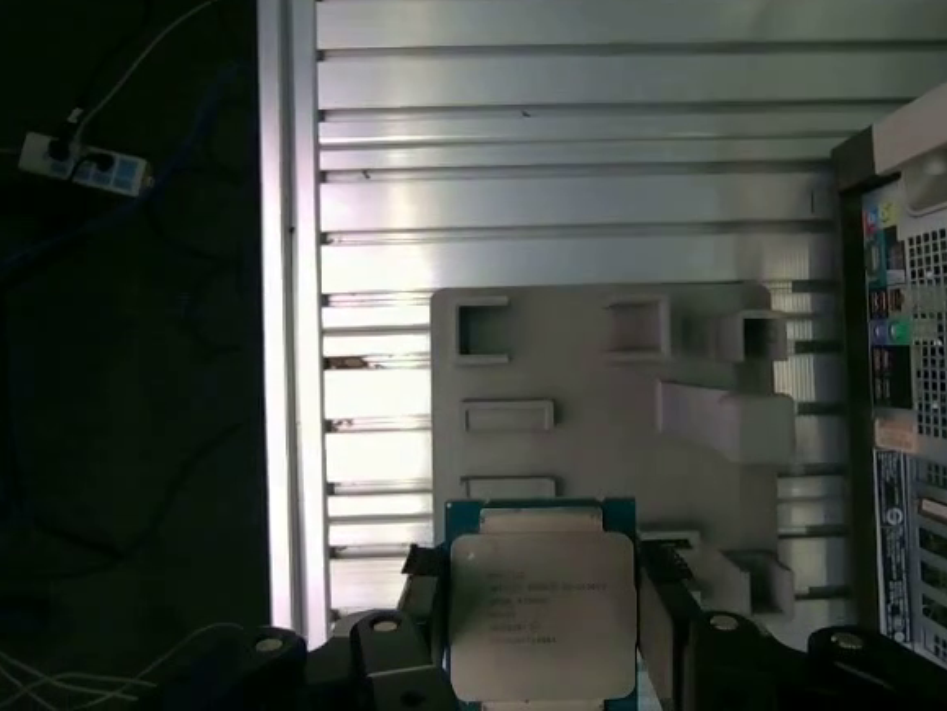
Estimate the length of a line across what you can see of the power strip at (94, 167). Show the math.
Physical span: about 24.0 cm
Edges: (21, 150), (148, 181)
Span in the image = sqrt((148 - 21)^2 + (181 - 150)^2) = 131 px
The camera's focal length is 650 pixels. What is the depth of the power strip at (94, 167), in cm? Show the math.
Distance = focal length * physical span / span in the image = 650 * 24.0 / 131 = 119.1 cm
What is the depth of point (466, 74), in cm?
41.8
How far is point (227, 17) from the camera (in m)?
1.246
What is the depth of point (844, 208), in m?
0.404
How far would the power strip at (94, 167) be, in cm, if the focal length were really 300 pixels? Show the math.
Distance = focal length * physical span / span in the image = 300 * 24.0 / 131 = 55.0 cm
